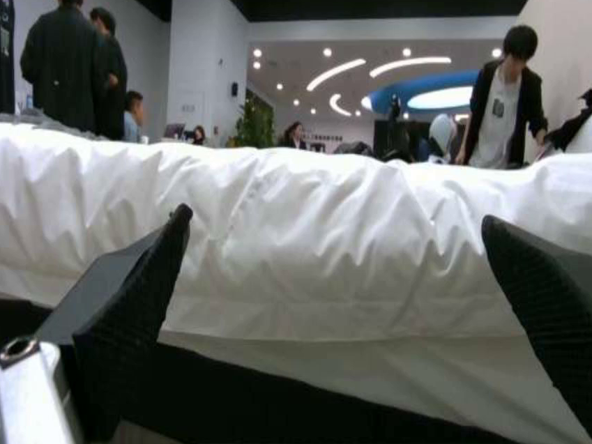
how far apart the bed at pixel x=335, y=219 and point x=520, y=343
A. 0.060 m B. 0.116 m C. 0.223 m D. 0.430 m
C

does point x=125, y=189 sit closer to the lens than the bed at pixel x=335, y=219 does
A. Yes B. No
B

the camera and point x=481, y=304 more than 0.8 m apart?
A. No B. Yes
A

Which of these is closer to the viewer: point x=249, y=408 or point x=307, y=247?
A. point x=307, y=247 B. point x=249, y=408
A

Estimate how far from the lens point x=358, y=411 is.
A. 0.630 m B. 0.213 m C. 0.439 m D. 0.305 m
C

I want to know how far point x=262, y=284 is from the camera.
A. 0.240 m B. 0.725 m C. 0.417 m D. 1.260 m
C

Checking: how far is point x=520, y=343 from my camera right now?
A. 0.096 m B. 0.652 m C. 0.182 m D. 0.344 m
D

